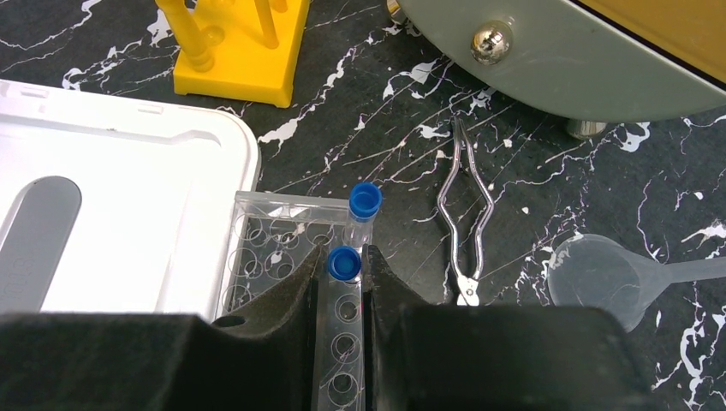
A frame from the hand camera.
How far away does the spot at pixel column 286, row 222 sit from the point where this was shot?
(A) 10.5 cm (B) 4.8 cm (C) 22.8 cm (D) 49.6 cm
C

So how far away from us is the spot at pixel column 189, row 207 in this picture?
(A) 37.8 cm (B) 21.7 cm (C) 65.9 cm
B

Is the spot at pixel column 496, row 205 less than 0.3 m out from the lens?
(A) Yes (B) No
A

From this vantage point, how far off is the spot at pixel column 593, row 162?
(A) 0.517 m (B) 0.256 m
B

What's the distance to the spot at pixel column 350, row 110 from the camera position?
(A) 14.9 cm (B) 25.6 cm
B

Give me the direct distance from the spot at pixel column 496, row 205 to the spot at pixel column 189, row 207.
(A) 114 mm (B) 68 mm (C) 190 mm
C

